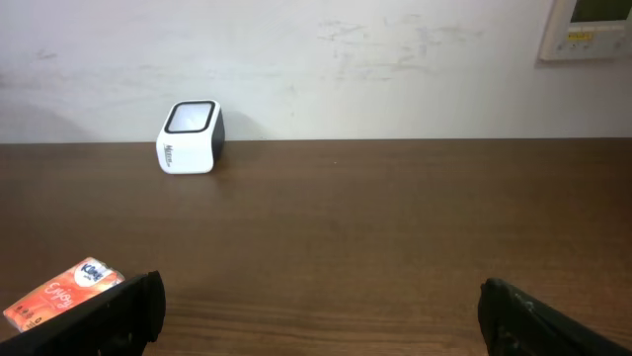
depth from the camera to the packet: 304mm.
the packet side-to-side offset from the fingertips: Left 213mm.
